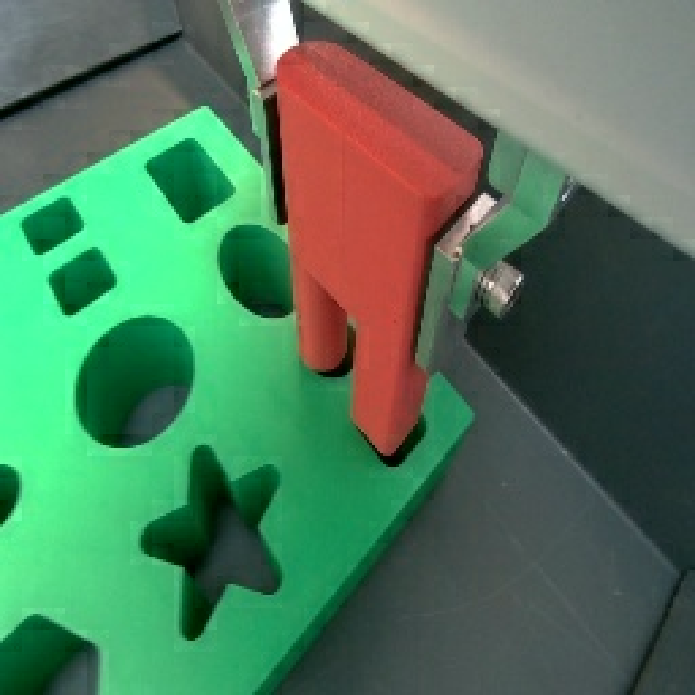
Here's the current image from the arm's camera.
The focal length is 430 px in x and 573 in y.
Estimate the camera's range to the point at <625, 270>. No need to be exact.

20 cm

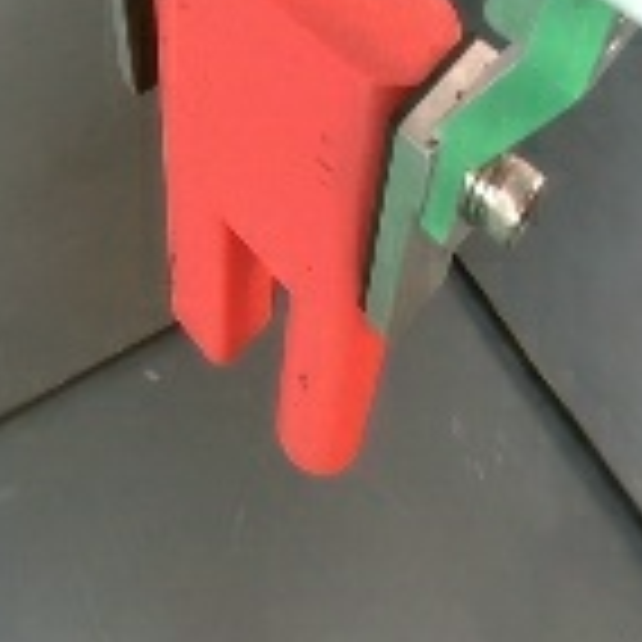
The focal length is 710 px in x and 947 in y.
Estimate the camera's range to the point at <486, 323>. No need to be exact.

42 cm

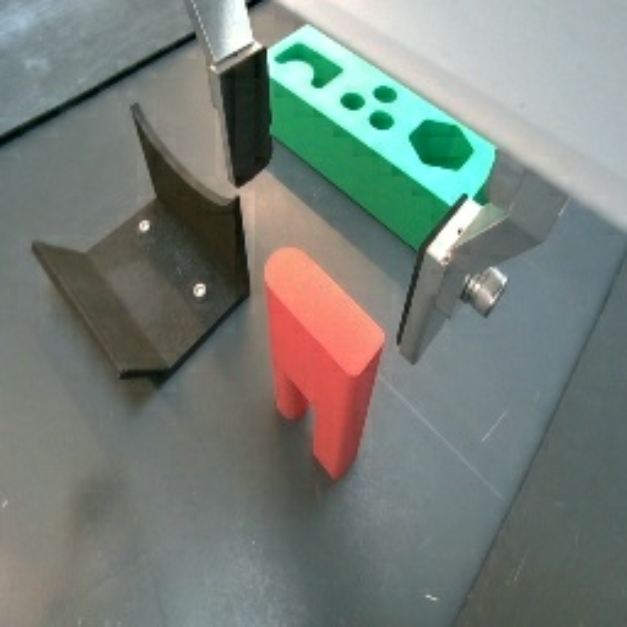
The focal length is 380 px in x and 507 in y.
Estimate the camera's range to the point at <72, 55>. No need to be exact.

41 cm

